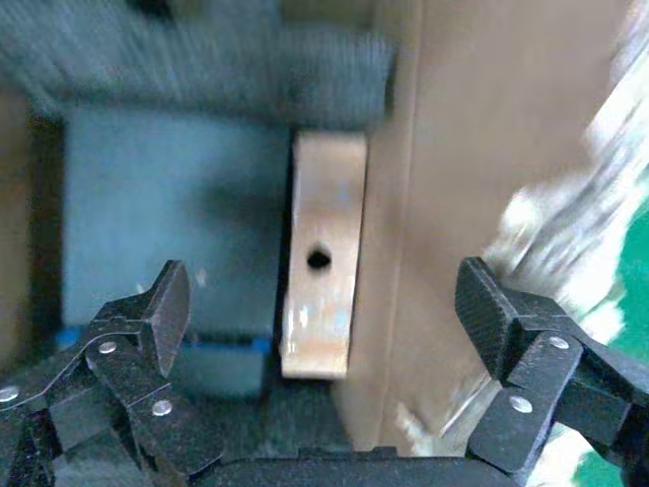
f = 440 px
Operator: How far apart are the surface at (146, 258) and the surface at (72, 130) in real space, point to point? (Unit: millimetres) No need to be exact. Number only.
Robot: 104
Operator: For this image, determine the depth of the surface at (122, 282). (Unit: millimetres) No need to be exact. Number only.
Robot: 325
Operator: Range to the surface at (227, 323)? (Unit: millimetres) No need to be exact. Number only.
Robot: 346
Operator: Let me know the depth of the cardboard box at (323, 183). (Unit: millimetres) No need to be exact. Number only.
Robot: 315
